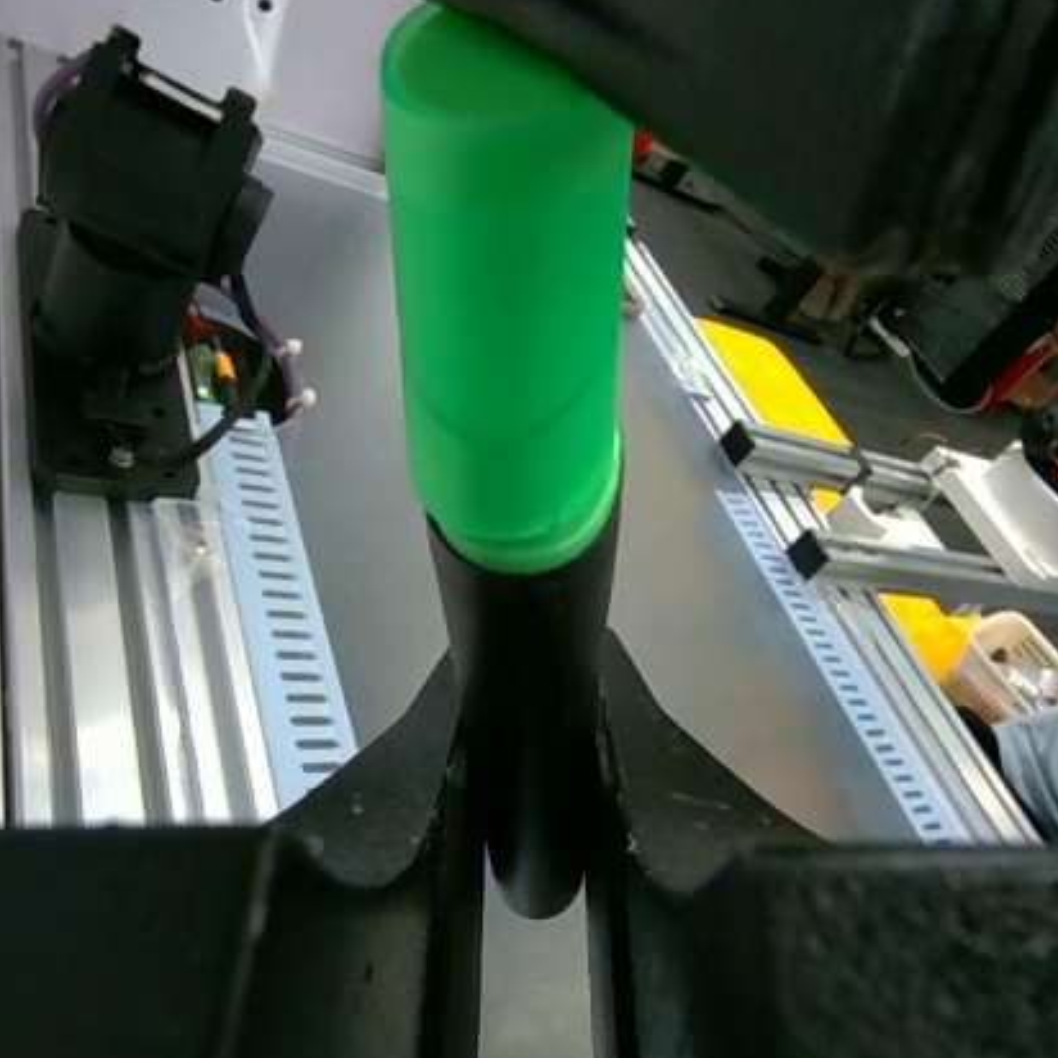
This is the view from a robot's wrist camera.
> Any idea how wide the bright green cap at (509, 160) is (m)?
0.014 metres.
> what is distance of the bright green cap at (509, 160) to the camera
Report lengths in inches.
2.2 inches.
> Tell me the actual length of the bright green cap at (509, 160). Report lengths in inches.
1.5 inches.
